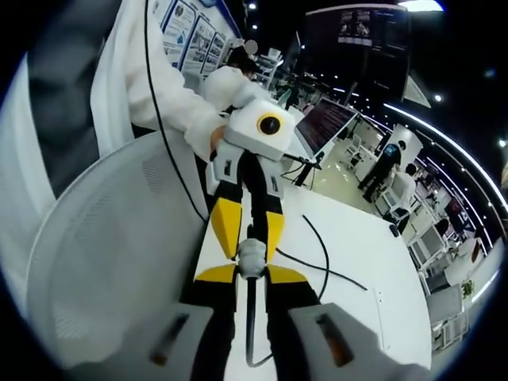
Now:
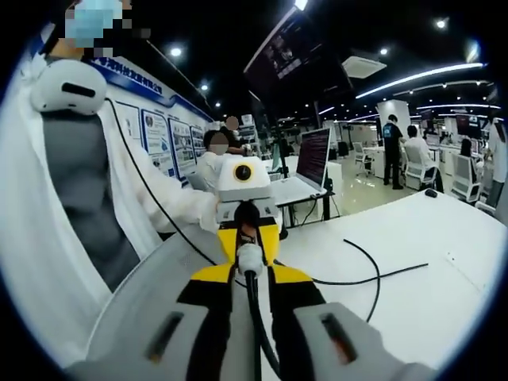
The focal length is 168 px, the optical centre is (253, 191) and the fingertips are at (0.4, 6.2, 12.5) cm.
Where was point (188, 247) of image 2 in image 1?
[163, 151]
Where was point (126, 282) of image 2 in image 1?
[76, 185]
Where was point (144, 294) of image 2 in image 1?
[91, 205]
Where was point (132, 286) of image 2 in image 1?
[82, 192]
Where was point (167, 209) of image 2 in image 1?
[158, 103]
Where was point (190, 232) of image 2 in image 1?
[170, 137]
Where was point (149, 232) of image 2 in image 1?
[122, 123]
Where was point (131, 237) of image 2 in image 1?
[98, 125]
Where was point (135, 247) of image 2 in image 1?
[99, 139]
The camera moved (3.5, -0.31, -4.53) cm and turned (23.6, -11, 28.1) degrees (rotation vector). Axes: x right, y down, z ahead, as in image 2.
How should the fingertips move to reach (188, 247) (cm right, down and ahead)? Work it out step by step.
In image 1: (163, 151)
Lens distortion: too large to triangulate
Estimated depth ≈ 29.0 cm
Right of the camera ≈ -12.5 cm
Down from the camera ≈ 10.6 cm
Offset = (right, down, depth) - fingertips = (-12.5, 10.6, 29.0) - (0.4, 6.2, 12.5) = (-12.9, 4.4, 16.5) cm
Between the fingers? no
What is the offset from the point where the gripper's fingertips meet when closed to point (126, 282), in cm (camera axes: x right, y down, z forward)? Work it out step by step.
In image 1: (76, 185)
Lens distortion: too large to triangulate
Estimated depth ≈ 14.9 cm
Right of the camera ≈ -16.9 cm
Down from the camera ≈ 12.1 cm
Offset = (right, down, depth) - fingertips = (-16.9, 12.1, 14.9) - (0.4, 6.2, 12.5) = (-17.3, 5.9, 2.4) cm
Between the fingers? no
